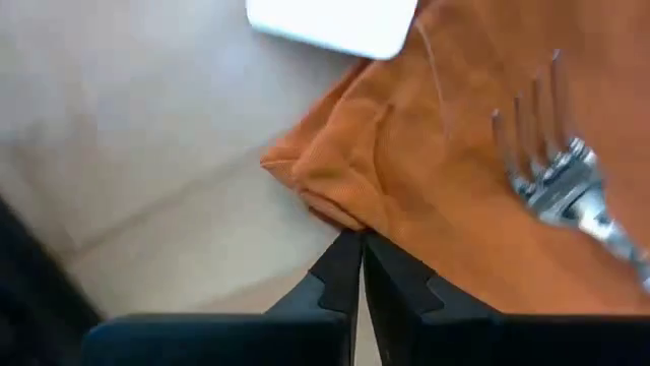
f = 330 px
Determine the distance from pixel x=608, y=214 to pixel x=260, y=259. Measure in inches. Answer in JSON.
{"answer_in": 5.1}
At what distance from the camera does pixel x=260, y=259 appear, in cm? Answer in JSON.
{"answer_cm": 12.8}
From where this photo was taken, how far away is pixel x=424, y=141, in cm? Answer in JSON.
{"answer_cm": 11.2}
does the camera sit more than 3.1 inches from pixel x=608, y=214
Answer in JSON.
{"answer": true}
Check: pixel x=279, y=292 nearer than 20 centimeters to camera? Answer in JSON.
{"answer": true}
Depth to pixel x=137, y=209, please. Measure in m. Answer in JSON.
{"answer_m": 0.122}
